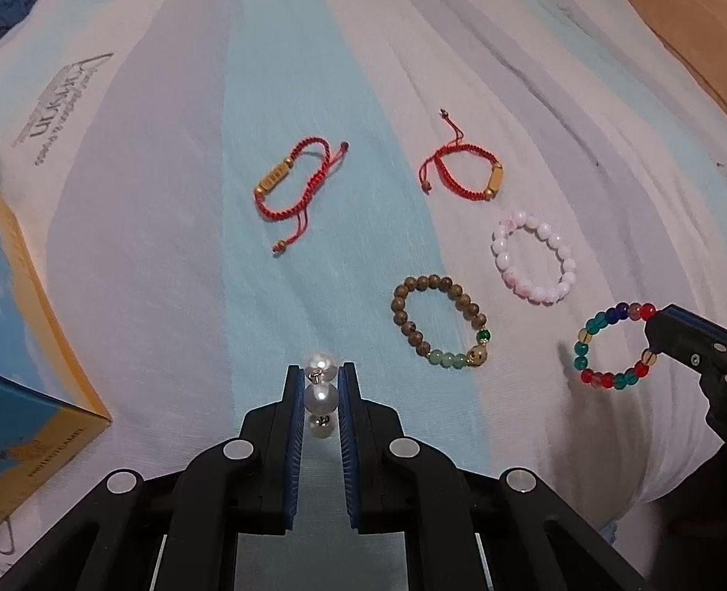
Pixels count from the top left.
Give the range difference of the point at 226,10 relative to the point at 19,412.
[1] 325 mm
[2] 497 mm

1

distance from the point at 68,94 to the point at 394,250?
[1] 984 mm
[2] 448 mm

2

What's the depth to the point at 403,402?
[1] 439 mm
[2] 209 mm

2

